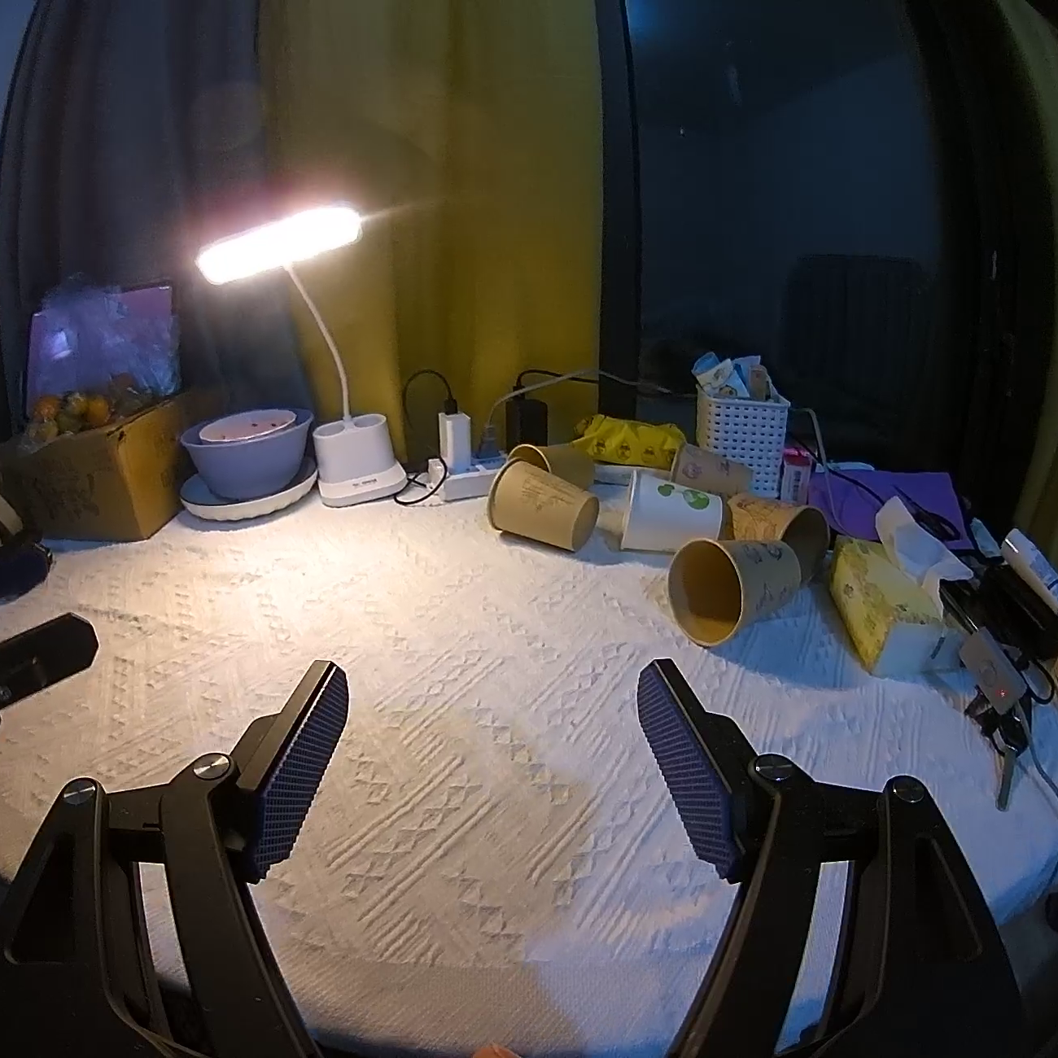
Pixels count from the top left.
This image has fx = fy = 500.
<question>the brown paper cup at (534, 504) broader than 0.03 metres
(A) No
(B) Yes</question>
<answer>(B) Yes</answer>
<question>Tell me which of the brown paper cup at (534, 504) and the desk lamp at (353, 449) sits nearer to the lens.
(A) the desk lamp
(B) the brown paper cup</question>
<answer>(B) the brown paper cup</answer>
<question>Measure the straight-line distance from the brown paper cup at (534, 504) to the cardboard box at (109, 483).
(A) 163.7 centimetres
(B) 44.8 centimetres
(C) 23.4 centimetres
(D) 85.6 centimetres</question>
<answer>(B) 44.8 centimetres</answer>
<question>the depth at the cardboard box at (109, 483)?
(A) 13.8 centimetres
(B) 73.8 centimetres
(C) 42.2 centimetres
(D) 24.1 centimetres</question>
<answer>(C) 42.2 centimetres</answer>
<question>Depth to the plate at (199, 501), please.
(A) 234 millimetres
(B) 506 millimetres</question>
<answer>(B) 506 millimetres</answer>
